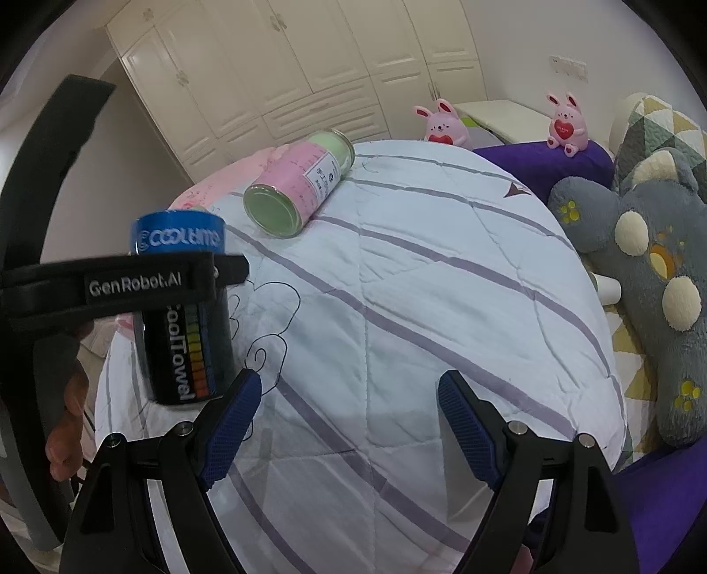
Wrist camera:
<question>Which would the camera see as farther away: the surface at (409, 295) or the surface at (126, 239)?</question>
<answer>the surface at (126, 239)</answer>
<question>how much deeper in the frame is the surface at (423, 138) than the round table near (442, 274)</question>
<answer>about 1498 millimetres</answer>
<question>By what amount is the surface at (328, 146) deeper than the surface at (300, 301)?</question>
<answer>about 64 millimetres</answer>
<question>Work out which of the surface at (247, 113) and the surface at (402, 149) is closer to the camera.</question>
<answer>the surface at (402, 149)</answer>
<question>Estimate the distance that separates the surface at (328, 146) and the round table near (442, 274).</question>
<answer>about 195 millimetres</answer>
